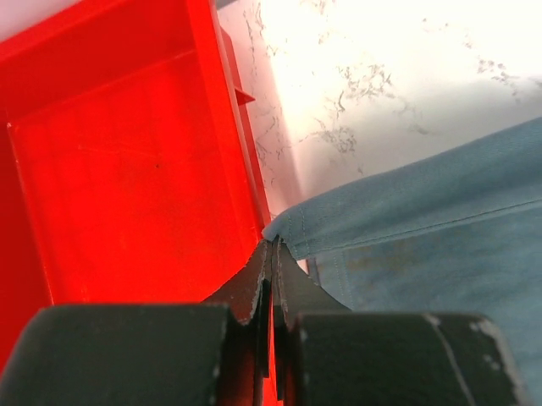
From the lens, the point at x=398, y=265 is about 23 cm away.
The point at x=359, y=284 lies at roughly 24 cm from the camera.
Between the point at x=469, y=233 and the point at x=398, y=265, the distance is 5 cm.
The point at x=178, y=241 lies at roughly 29 cm from the camera.
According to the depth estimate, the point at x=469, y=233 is 21 cm from the camera.
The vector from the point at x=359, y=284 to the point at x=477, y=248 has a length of 8 cm.
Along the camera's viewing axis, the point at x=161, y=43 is 25 cm out.
